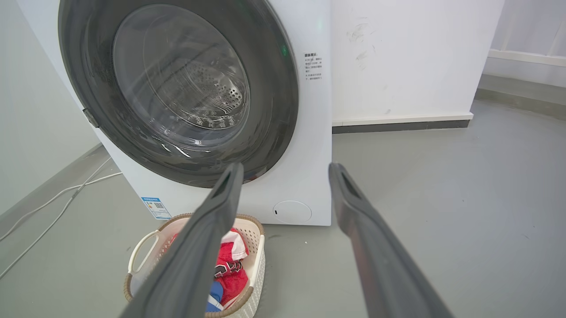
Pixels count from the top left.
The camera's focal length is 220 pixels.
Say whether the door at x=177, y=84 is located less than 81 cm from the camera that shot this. Yes
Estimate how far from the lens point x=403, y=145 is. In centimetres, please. Point x=403, y=145 sits about 96.7 cm away.
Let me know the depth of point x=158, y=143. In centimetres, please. About 53.7 cm.
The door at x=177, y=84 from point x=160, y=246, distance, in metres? My estimate is 0.416 m.
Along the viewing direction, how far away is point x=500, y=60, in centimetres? Somewhere near 125.0 cm.
